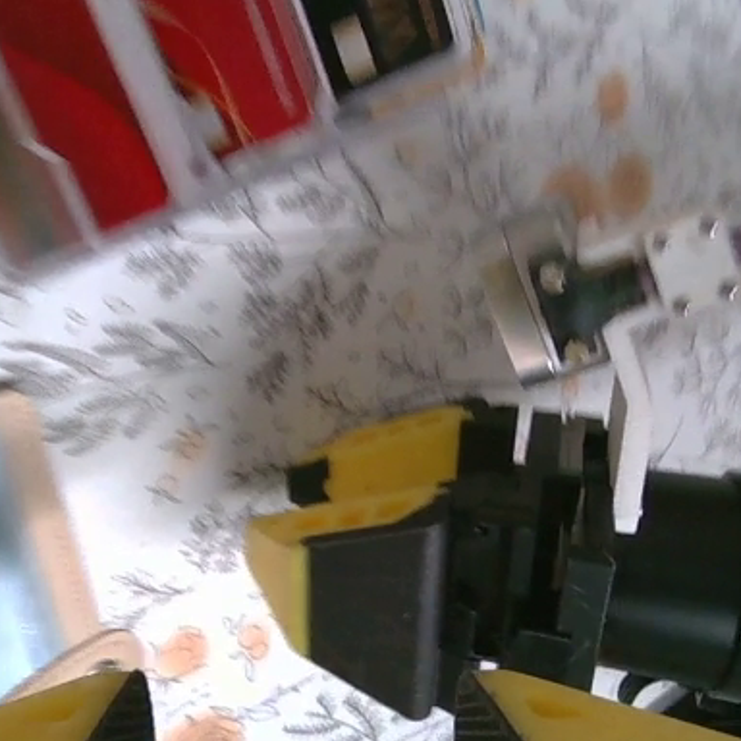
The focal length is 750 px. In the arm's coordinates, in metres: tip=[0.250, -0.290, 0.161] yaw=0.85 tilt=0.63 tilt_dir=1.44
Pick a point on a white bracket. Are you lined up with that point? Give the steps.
White bracket: pixel (670, 263)
Spot straight below the gripper: (42, 502)
Gap right in the picture ≈ 0.112 m
Gap up in the picture ≈ 0.061 m
Picture right, in the arm's axes = (cos(yaw), sin(yaw)) = (cos(0.85), sin(0.85)) = (0.660, 0.751)
Picture up, in the arm's axes = (-sin(yaw), cos(yaw)) = (-0.751, 0.660)
Move = gap right * picture right + gap up * picture up = 0.112 * (0.660, 0.751) + 0.061 * (-0.751, 0.660) = (0.028, 0.124) m
Goal = tip + move = (0.250, -0.290) + (0.028, 0.124) = (0.278, -0.166) m
Length of the move = sqrt(0.028^2 + 0.124^2) = 0.127 m
Lined up (within 0.02 m)? 0.127 >= 0.02, so no
